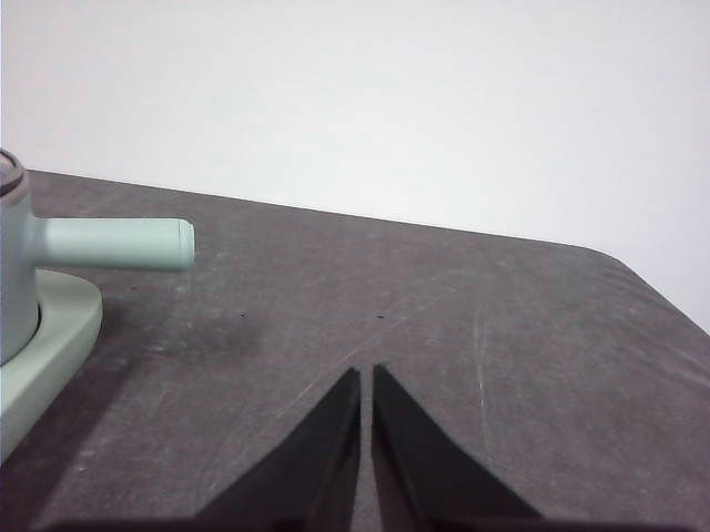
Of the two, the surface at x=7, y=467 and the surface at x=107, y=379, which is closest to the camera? the surface at x=7, y=467
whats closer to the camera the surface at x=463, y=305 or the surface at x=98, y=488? the surface at x=98, y=488
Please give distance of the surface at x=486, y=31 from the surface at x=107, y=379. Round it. roughly 23 inches
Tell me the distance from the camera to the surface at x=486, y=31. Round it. roughly 25 inches
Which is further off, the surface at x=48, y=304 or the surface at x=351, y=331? the surface at x=351, y=331
